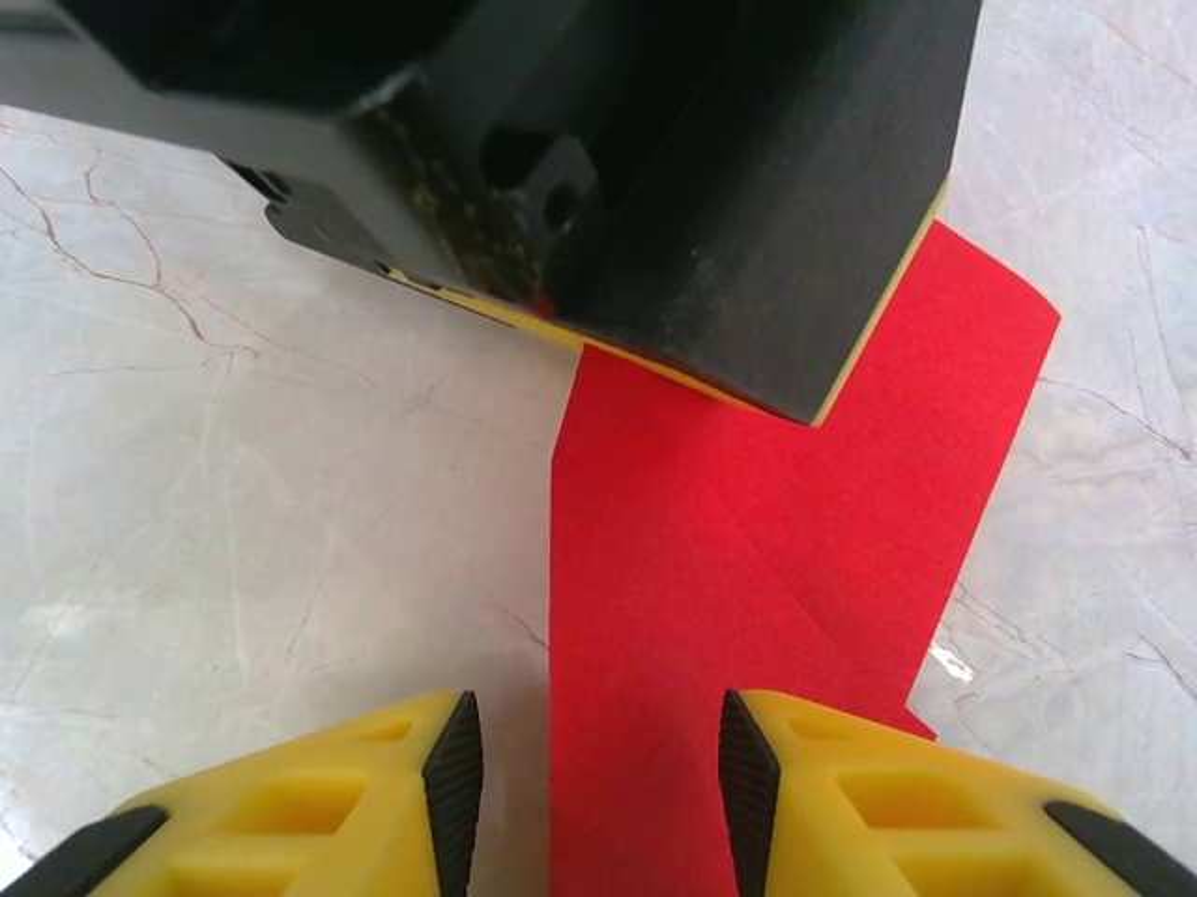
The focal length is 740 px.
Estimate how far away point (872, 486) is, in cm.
13.4
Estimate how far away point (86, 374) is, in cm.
11.2
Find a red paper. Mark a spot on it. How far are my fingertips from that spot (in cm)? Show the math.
Where the fingertips would meet: at (601, 728), depth: about 9.3 cm
Red paper: at (741, 550), depth: about 12.5 cm
Forward = object depth - fingertip depth = 12.5 - 9.3 = 3.2 cm
Right of the fingertips: about 2.4 cm
Down from the fingertips: about -1.8 cm
Straight-line distance = sqrt(forward^2 + right^2 + down^2) = sqrt(3.2^2 + 2.4^2 + (-1.8)^2) = 4.4 cm
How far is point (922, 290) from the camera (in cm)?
15.1
